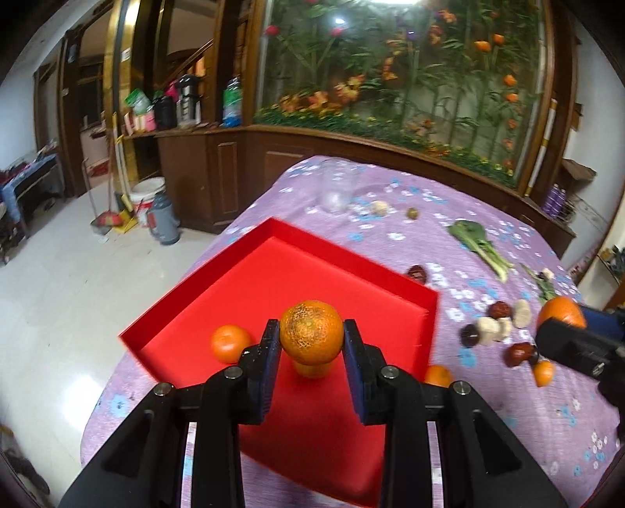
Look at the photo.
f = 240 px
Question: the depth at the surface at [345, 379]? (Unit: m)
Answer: It's 0.192 m away.

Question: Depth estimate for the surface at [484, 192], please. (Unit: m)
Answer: Roughly 1.137 m from the viewpoint.

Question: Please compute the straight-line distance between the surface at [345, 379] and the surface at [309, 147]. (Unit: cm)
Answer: Around 129.4 cm, point to point.

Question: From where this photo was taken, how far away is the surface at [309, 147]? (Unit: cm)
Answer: The depth is 124.2 cm.

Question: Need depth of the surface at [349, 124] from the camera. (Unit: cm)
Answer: The depth is 118.2 cm.

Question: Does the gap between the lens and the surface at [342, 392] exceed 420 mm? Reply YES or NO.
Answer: NO.

